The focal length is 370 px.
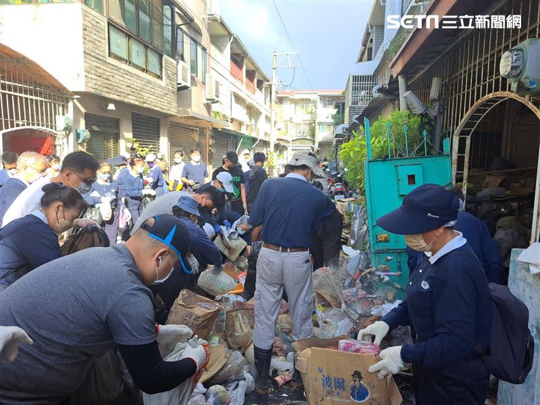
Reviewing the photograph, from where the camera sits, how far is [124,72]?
940cm

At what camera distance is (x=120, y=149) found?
10.2 meters

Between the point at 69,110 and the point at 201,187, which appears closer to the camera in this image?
the point at 201,187

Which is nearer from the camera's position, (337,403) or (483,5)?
(337,403)

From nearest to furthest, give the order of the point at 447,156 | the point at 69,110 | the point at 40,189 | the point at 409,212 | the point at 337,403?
the point at 409,212
the point at 337,403
the point at 40,189
the point at 447,156
the point at 69,110

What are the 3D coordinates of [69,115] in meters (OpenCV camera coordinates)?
(-4.40, -1.90, 8.00)

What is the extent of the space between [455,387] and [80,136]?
855 cm

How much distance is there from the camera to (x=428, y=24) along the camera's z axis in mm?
4488

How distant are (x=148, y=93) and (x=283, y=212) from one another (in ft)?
29.6

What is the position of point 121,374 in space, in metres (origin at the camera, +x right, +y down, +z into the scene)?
(-0.85, 0.98, 2.08)

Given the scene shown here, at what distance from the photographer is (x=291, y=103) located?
49.6m

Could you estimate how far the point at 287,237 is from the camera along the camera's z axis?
3.13 meters

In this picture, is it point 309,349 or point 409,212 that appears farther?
point 309,349

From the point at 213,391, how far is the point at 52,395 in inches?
58.5

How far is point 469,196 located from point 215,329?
424 centimetres

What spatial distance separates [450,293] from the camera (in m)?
1.60

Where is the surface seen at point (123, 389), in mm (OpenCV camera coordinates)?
(-843, 1075, 2096)

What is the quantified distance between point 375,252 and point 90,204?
4824 mm

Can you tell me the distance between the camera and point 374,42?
17.0 m

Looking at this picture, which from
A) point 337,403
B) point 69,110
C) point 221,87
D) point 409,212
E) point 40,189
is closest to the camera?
point 409,212

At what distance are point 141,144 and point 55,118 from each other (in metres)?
3.77

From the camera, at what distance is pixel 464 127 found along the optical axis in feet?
15.8

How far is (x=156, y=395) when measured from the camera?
176 cm
